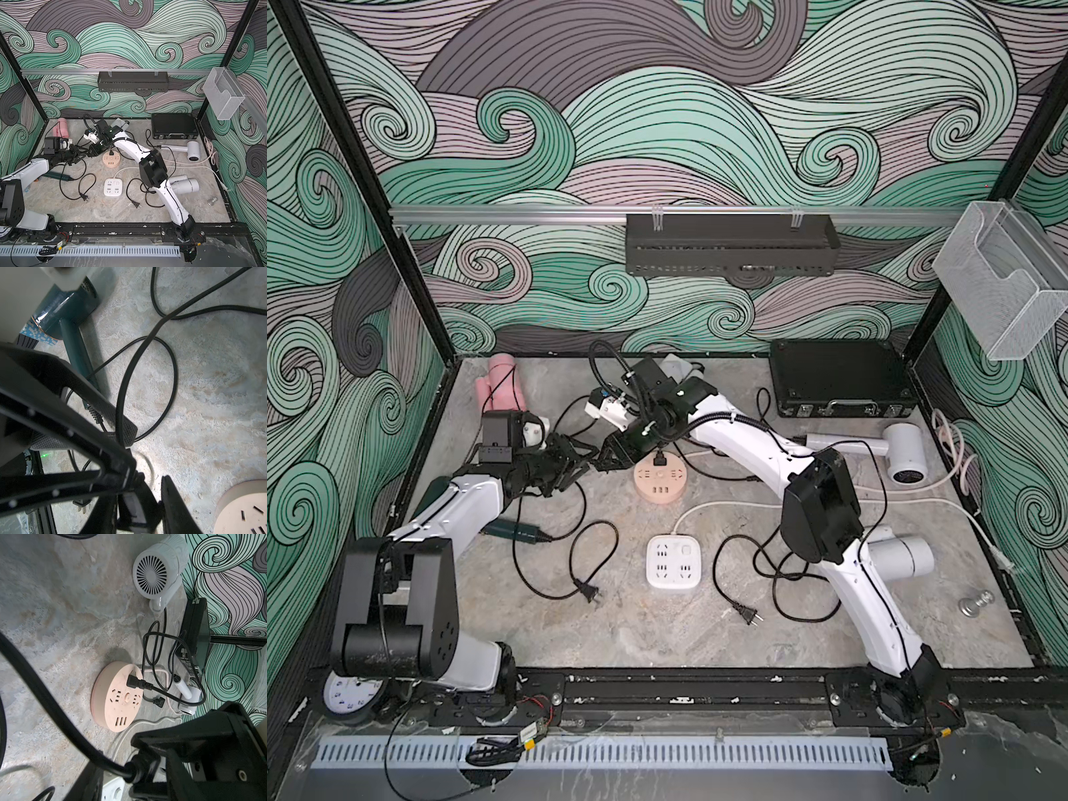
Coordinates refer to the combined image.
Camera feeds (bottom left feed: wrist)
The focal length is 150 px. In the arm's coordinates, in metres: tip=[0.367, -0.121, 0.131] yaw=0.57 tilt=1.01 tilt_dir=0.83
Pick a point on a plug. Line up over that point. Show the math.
Plug: pixel (133, 771)
Spot straight below the gripper: (38, 704)
Error right in the picture ~ -0.004 m
Error up in the picture ~ -0.007 m
Picture right, in the arm's axes = (cos(yaw), sin(yaw)) = (cos(0.57), sin(0.57)) = (0.842, 0.540)
Picture up, in the arm's axes = (-sin(yaw), cos(yaw)) = (-0.540, 0.842)
Move = error right * picture right + error up * picture up = -0.004 * (0.842, 0.540) + (-0.007) * (-0.540, 0.842) = (0.000, -0.008) m
New position = tip + move = (0.367, -0.121) + (0.000, -0.008) = (0.367, -0.129) m
Length of the move = sqrt(0.000**2 + (-0.008)**2) = 0.008 m
Lined up already (within 0.02 m)? 0.008 < 0.02, so yes
